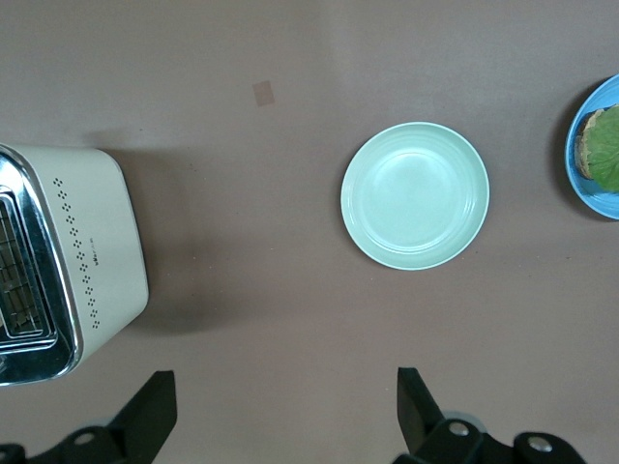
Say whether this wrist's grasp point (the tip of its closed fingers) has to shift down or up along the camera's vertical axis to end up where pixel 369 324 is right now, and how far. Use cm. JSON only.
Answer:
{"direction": "down", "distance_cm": 7.1}

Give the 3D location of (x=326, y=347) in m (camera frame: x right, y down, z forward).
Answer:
(0.021, 0.171, 0.574)

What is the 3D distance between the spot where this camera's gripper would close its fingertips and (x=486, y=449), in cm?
8.6

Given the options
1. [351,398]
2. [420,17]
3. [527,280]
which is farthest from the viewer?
[351,398]

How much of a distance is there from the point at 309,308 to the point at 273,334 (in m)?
0.071

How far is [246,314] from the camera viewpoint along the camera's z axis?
566mm

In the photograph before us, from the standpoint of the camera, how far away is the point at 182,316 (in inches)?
22.38

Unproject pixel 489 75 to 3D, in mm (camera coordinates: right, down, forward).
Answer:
(236, -213, 495)

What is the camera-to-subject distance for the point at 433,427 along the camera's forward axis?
0.112 metres

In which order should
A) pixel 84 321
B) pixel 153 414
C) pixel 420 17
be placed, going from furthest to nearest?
pixel 420 17 > pixel 84 321 > pixel 153 414

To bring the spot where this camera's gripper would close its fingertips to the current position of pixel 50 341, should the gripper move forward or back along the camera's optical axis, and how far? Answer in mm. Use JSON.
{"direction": "forward", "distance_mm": 218}

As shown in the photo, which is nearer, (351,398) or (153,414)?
(153,414)

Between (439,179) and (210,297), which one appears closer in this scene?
(439,179)

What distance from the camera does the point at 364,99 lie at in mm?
503

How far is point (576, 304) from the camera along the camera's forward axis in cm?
55.2

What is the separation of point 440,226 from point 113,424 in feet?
1.580

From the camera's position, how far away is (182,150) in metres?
0.521

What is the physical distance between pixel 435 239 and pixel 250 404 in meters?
0.387

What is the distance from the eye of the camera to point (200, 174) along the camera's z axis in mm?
527

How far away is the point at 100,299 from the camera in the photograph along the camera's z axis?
42.3cm

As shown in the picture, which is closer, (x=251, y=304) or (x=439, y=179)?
(x=439, y=179)

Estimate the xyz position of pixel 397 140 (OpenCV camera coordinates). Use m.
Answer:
(0.114, -0.128, 0.501)

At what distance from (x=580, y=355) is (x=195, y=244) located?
0.605 m

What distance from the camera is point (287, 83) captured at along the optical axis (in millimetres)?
501

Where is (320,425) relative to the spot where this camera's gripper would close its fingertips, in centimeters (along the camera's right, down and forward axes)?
(2.3, 24.3, 43.6)

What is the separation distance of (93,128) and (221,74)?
0.196 metres

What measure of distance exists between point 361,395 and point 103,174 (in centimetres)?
48.8
